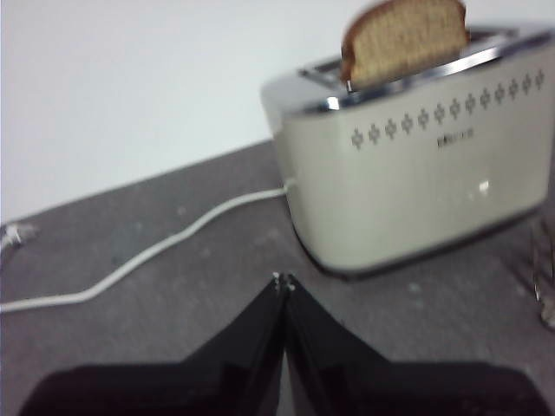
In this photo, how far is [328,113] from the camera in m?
0.281

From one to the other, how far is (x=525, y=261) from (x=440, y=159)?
0.125 metres

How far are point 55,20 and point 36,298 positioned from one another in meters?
0.430

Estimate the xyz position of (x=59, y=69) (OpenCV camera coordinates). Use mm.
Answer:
(-368, -228, 648)

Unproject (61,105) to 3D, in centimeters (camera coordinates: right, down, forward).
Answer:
(-37.9, -17.6, 67.3)

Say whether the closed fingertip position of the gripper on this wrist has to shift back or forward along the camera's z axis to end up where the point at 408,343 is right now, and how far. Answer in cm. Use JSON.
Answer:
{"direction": "forward", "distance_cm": 16.9}

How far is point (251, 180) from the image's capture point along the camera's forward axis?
63.4cm

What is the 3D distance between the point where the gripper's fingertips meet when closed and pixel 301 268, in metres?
0.282

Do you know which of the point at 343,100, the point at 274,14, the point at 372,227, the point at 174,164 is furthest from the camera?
the point at 174,164

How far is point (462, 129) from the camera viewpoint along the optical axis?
1.018 ft

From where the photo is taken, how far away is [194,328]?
374mm

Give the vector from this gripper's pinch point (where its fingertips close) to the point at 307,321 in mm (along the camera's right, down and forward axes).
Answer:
(6, 1, -36)

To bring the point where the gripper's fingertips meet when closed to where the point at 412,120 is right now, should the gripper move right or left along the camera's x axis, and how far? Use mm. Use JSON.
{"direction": "right", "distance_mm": 96}

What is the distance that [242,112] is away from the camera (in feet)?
2.495

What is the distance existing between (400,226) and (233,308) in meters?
0.176

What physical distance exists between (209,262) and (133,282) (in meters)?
0.093

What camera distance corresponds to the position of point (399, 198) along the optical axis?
1.071 feet

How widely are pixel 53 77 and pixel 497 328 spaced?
0.714m

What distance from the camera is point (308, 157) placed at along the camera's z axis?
31.0cm

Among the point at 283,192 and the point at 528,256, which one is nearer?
the point at 528,256

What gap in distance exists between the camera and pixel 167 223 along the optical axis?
577 millimetres

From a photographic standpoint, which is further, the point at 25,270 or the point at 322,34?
the point at 322,34

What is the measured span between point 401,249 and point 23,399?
359mm

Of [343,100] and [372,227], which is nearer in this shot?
[343,100]

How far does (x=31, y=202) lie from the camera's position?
73.2 centimetres

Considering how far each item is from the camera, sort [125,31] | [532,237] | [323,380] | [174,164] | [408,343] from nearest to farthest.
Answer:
[323,380]
[408,343]
[532,237]
[125,31]
[174,164]

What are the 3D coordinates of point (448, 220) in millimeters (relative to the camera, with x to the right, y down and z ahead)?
(146, 11, 351)
